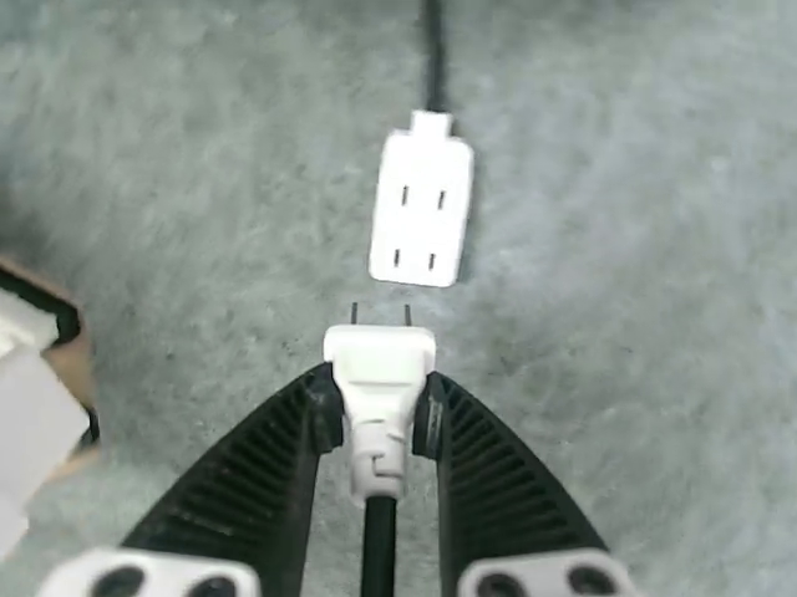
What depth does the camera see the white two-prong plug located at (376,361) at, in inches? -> approx. 5.1 in
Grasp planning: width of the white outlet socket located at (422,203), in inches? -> approx. 1.4 in
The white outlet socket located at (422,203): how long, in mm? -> approx. 63 mm
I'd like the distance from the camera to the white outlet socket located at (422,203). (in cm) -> approx. 20.6 cm
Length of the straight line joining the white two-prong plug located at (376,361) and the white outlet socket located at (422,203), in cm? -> approx. 9.3 cm
